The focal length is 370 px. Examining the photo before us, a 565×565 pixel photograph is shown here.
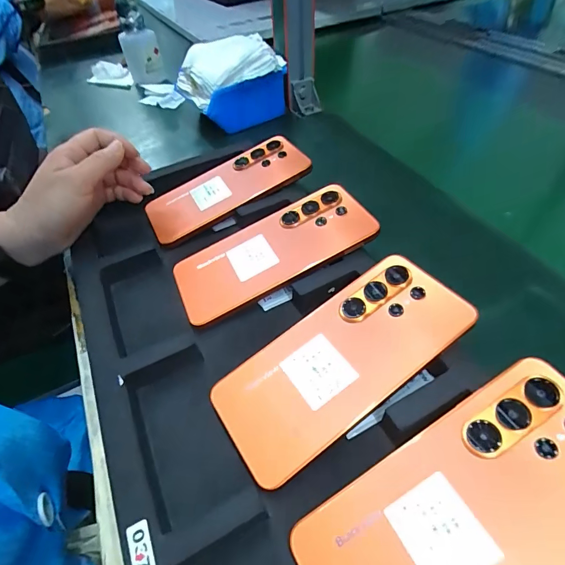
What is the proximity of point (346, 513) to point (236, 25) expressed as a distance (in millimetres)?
1142

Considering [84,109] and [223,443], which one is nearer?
[223,443]

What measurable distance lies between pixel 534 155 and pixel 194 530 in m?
1.341

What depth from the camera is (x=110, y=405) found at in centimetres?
23.7

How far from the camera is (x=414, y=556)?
17.4 centimetres

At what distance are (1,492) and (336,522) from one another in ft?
0.555

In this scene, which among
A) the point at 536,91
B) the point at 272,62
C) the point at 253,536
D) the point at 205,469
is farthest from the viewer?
the point at 536,91

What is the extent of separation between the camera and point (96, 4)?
1152 millimetres

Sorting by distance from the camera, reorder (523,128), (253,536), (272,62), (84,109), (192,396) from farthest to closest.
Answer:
(523,128), (84,109), (272,62), (192,396), (253,536)

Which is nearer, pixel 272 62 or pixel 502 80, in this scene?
pixel 272 62

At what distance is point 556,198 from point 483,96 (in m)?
0.541

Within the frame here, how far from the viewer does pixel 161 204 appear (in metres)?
0.398

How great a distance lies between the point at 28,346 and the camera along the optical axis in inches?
21.11

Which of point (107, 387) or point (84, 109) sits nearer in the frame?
point (107, 387)

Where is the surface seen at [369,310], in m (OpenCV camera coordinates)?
(0.059, 0.019, 0.254)

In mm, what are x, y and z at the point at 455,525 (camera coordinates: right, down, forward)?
(81, 114, 176)

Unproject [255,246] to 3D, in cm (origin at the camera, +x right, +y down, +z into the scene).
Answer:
(-2.3, -3.1, 32.1)

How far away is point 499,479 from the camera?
0.603 feet

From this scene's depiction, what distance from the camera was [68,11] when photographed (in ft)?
3.712

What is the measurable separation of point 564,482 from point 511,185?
4.170ft

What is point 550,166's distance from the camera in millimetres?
1160

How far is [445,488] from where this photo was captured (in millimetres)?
186

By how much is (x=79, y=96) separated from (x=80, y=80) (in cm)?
3.8
